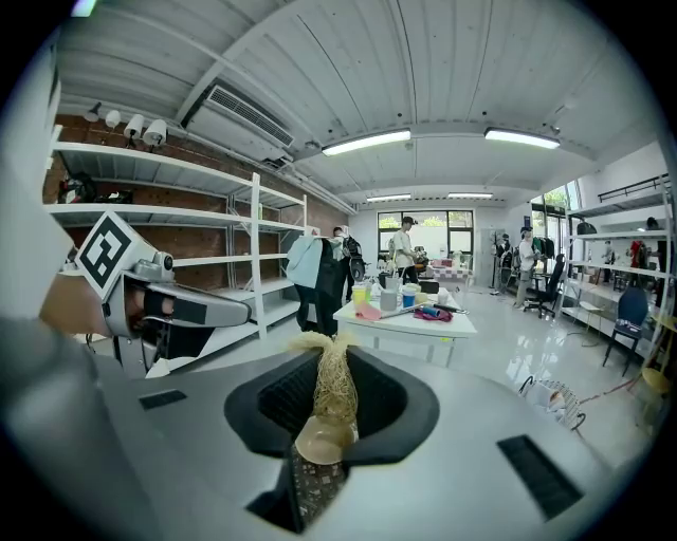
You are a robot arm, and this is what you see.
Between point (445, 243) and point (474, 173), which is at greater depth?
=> Looks like point (445, 243).
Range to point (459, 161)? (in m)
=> About 2.3 m from the camera.
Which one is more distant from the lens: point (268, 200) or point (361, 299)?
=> Farther: point (268, 200)
